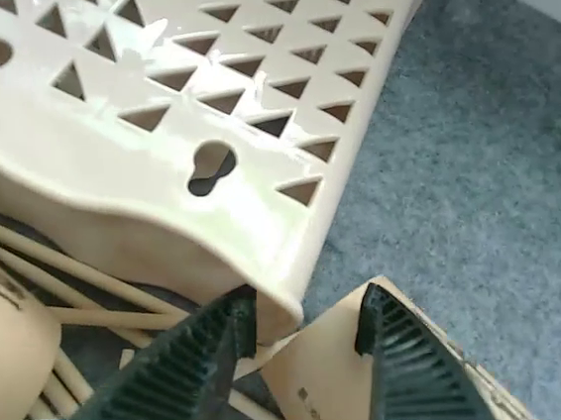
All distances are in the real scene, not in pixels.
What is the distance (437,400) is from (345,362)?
55mm

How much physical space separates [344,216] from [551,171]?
12.2cm

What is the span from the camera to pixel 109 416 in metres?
0.079

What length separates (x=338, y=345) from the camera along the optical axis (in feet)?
0.461

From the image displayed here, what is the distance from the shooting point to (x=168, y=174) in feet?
0.402

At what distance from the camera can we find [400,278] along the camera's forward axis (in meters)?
0.199

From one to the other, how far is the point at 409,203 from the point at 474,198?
35 millimetres

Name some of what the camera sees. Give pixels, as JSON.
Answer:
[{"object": "cup", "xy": [342, 392]}]

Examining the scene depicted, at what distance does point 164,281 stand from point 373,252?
0.306ft

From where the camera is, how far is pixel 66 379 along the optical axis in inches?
6.11

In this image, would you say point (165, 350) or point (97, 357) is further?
point (97, 357)

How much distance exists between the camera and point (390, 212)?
0.212m

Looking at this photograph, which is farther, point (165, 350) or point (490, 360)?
point (490, 360)

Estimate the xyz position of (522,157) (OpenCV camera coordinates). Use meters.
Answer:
(0.130, -0.028, 0.239)

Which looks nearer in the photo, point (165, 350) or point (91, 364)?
point (165, 350)

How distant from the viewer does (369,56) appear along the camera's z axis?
0.523ft

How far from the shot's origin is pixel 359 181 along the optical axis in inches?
8.49

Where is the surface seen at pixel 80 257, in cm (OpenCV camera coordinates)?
(-7.6, 1.8, 17.0)
